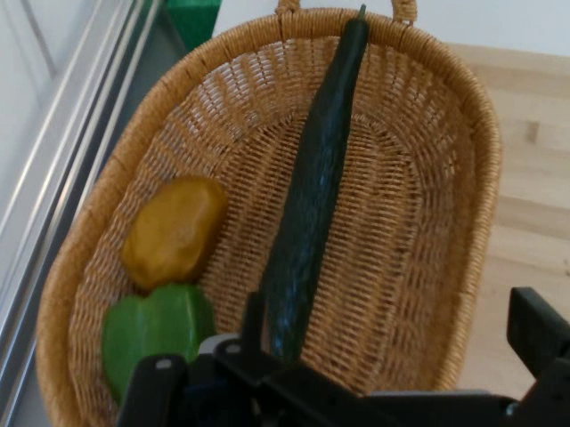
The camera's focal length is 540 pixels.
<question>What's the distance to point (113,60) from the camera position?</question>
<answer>62.3 cm</answer>
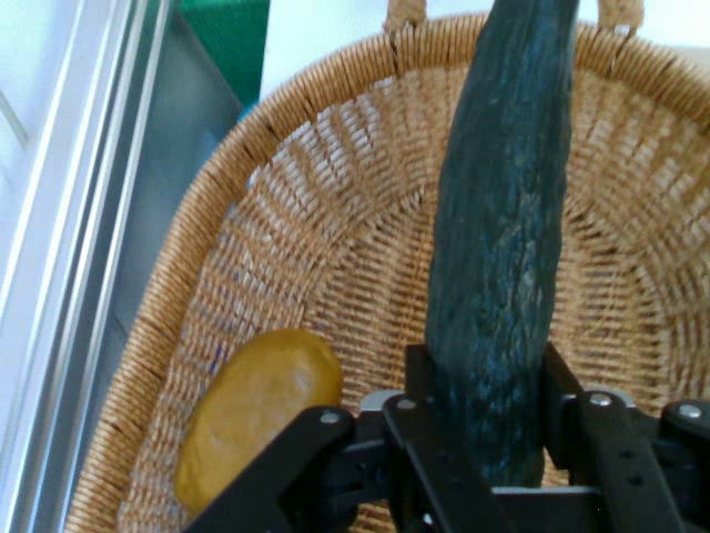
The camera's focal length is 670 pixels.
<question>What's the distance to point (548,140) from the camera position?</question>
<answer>15.3 cm</answer>
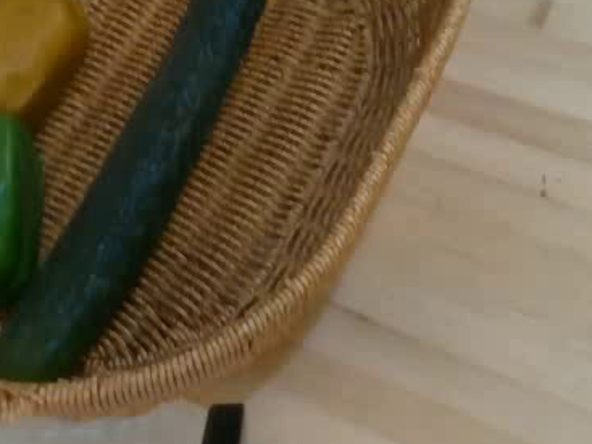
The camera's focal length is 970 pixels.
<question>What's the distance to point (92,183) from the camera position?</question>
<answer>45.0 cm</answer>
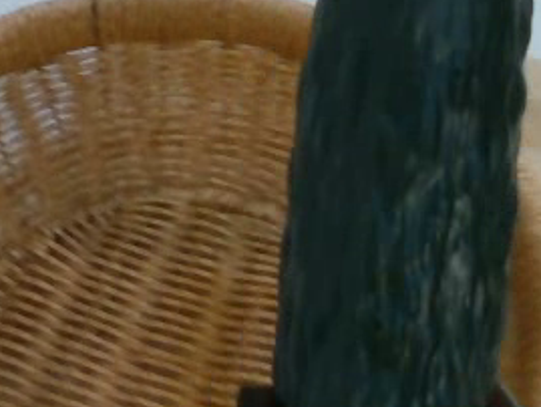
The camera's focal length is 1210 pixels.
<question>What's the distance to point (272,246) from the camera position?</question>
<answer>45.8 cm</answer>
